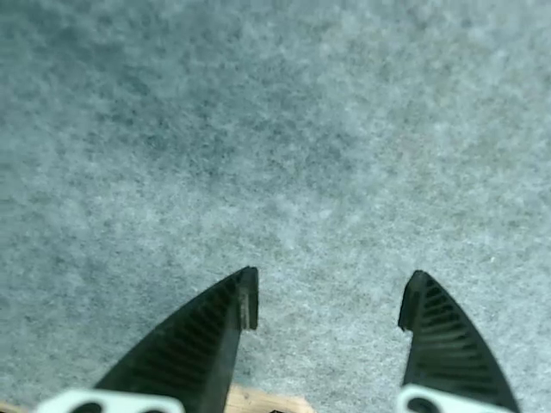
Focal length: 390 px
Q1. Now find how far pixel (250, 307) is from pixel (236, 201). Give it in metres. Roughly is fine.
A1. approx. 0.05 metres

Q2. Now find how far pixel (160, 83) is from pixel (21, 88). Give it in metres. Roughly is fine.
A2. approx. 0.05 metres

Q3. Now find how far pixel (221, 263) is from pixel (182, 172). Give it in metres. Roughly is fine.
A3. approx. 0.04 metres

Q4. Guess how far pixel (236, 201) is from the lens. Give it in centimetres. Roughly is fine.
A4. approx. 15 centimetres

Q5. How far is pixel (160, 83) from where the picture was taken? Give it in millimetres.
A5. approx. 133 millimetres

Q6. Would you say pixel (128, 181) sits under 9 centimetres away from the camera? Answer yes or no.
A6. no

